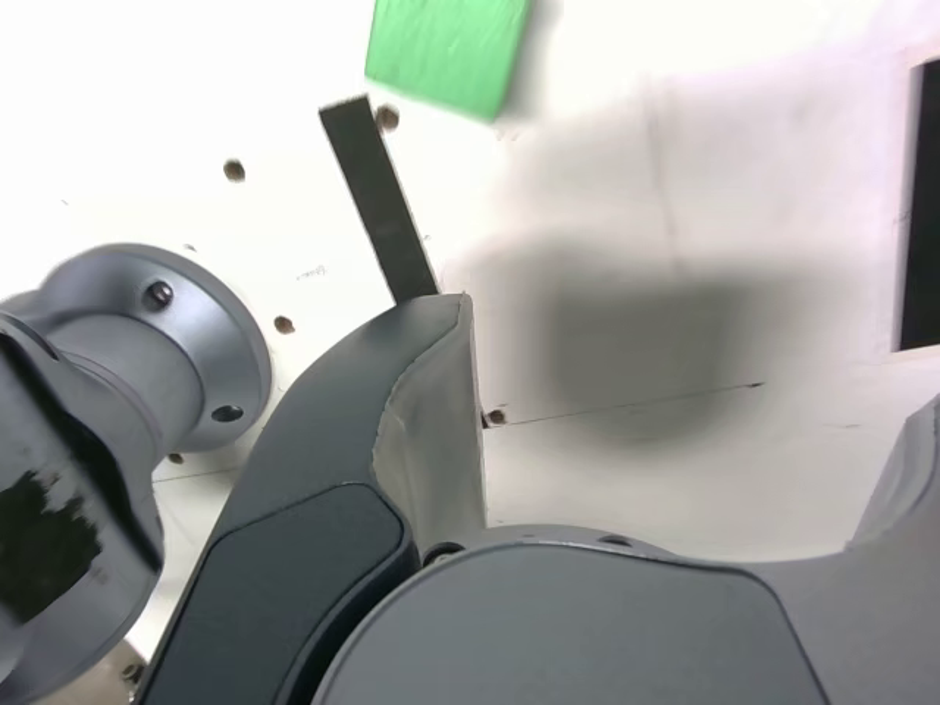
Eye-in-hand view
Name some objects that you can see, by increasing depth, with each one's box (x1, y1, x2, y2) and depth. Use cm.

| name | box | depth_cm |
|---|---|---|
| green block | [366, 0, 529, 119] | 15.3 |
| black strip | [0, 333, 163, 574] | 18.2 |
| black strip | [320, 97, 439, 303] | 20.8 |
| black strip | [899, 62, 940, 350] | 21.9 |

